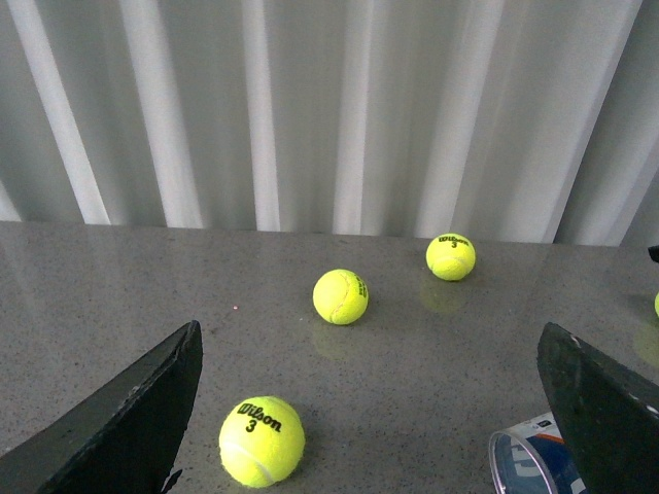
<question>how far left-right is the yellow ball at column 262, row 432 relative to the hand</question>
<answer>Left 0.060 meters.</answer>
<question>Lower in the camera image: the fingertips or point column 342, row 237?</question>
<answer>The fingertips.</answer>
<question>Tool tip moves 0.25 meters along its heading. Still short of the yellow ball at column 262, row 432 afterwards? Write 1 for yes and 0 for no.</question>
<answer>0</answer>
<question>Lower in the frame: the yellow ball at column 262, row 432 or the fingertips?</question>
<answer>The yellow ball at column 262, row 432.</answer>
